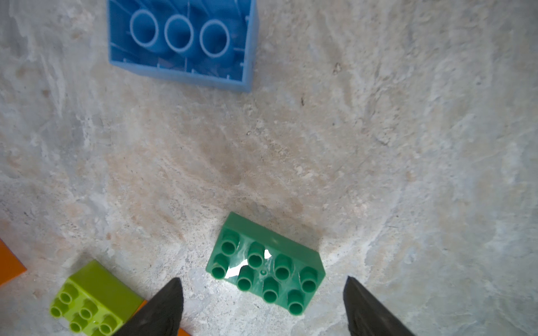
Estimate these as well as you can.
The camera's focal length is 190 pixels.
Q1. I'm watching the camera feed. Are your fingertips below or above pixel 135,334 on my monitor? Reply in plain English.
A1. The fingertips appear above pixel 135,334 in the shot.

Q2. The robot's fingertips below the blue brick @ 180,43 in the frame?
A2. Yes.

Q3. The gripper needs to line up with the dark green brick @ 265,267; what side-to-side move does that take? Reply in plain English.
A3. For the dark green brick @ 265,267: 0.2 cm right.

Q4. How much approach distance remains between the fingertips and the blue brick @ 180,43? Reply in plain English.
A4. Roughly 4.3 cm.

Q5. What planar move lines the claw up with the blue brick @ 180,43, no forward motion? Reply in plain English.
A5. Slide 3.9 cm left and 10.1 cm up.

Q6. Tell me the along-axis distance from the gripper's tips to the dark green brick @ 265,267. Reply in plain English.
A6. 1.3 cm from the fingertips.

